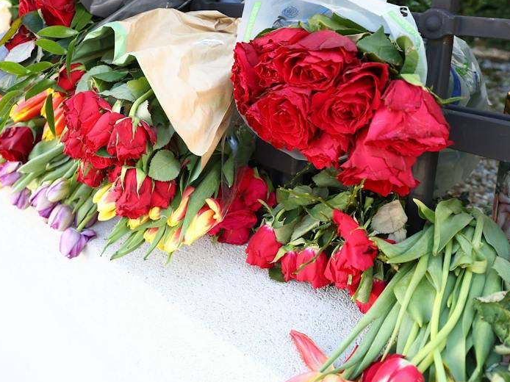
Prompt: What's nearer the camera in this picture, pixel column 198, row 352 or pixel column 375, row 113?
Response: pixel column 375, row 113

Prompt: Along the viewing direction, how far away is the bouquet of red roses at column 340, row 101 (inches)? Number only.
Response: 24.0

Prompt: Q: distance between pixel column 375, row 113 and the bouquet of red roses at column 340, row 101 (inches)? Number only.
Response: 1.2

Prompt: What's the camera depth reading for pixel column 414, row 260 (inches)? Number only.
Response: 28.0

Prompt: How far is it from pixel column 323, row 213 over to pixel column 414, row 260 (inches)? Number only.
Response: 4.2

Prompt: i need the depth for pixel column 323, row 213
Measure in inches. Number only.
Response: 30.7

